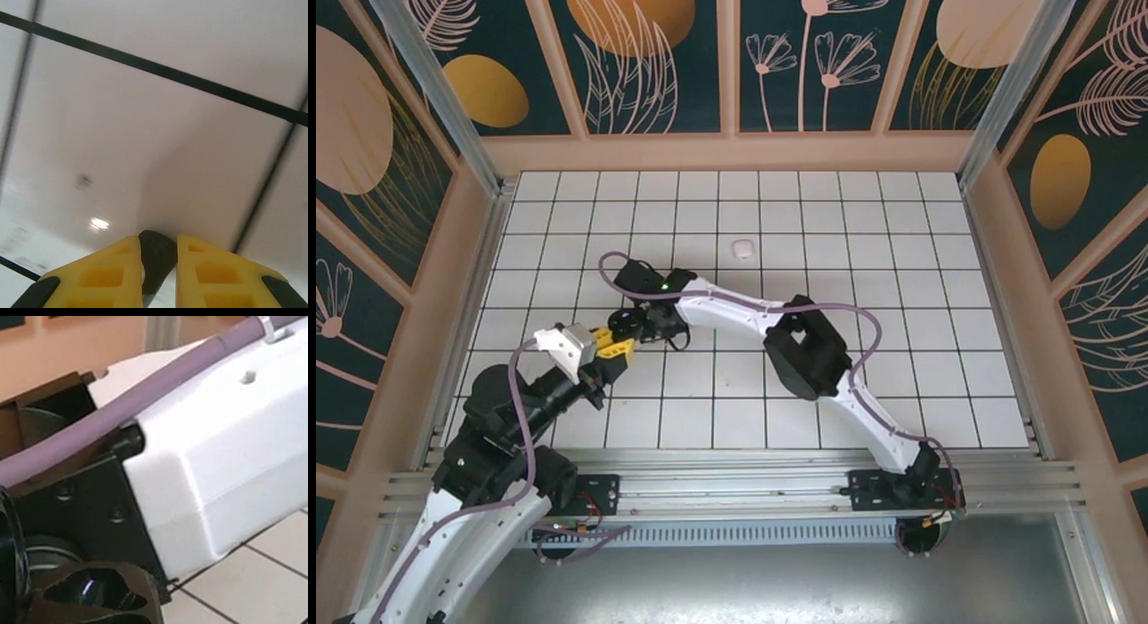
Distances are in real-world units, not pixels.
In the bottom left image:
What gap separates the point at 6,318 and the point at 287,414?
694 millimetres

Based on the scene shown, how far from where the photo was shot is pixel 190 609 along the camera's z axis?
1.734ft

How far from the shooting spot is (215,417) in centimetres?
17.7

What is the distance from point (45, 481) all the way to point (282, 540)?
49.5cm

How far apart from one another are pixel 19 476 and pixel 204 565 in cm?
6.7

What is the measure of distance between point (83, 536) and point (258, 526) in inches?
2.25

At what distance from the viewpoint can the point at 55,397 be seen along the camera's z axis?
206mm

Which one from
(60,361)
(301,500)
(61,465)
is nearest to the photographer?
(61,465)

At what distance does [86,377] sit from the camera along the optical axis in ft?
0.690

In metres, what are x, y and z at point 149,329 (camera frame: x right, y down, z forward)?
(-0.009, -0.233, 1.039)

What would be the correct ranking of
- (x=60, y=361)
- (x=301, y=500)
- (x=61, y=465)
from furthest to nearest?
(x=60, y=361) → (x=301, y=500) → (x=61, y=465)

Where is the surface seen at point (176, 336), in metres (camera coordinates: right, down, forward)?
(0.035, -0.220, 1.043)

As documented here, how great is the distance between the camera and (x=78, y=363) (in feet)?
3.094

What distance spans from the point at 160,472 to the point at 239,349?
50 millimetres

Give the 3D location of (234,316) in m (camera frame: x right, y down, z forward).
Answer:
(0.119, -0.233, 0.969)

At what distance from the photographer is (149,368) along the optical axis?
0.671 ft

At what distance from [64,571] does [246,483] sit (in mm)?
99

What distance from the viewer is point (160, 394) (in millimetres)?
182

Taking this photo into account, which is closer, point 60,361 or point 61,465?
point 61,465

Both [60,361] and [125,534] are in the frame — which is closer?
[125,534]

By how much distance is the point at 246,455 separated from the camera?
18.2cm

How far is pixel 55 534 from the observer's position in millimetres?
170

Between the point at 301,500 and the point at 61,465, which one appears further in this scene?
the point at 301,500
